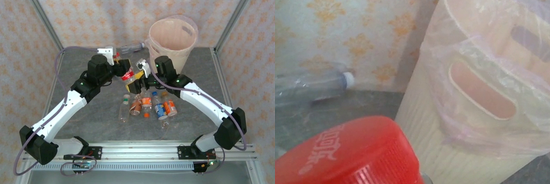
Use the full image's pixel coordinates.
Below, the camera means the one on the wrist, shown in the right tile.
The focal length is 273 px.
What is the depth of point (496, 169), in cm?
37.8
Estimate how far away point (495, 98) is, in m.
0.293
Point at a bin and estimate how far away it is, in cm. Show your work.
Pixel: (434, 150)
Edges: (438, 2), (536, 157)
Span in pixels = √((536 - 438)² + (157 - 2)²) = 183 px
Real span ≈ 23.2 cm
Depth = focal length × real span / span in pixels = 273 × 23.2 / 183 = 34.6 cm
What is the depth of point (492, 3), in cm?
45.0
